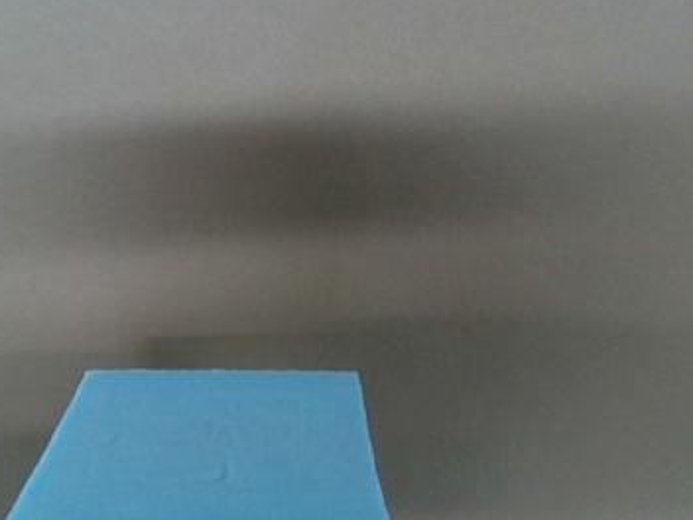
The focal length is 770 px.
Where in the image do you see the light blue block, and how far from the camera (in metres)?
[205,471], 0.123 metres

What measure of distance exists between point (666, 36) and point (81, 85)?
0.139 meters

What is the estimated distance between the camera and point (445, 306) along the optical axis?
20.5cm

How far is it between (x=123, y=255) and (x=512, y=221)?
0.099 m

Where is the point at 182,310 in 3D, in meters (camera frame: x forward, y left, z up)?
(0.192, 0.042, -0.013)

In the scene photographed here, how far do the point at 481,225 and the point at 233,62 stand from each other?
75 mm

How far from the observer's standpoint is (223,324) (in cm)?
19.5

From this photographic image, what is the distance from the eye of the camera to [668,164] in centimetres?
20.4

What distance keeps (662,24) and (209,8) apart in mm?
108

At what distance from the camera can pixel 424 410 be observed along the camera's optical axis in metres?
0.214

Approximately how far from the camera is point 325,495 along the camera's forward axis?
0.120 m

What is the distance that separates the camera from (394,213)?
0.194m

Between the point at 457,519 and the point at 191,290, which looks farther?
the point at 457,519

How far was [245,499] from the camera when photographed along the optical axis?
0.117 meters

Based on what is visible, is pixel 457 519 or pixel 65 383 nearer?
pixel 65 383

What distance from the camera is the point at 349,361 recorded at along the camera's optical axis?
205mm

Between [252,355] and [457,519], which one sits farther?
[457,519]

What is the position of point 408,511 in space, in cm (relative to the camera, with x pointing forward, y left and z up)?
(22.3, -1.8, -7.3)
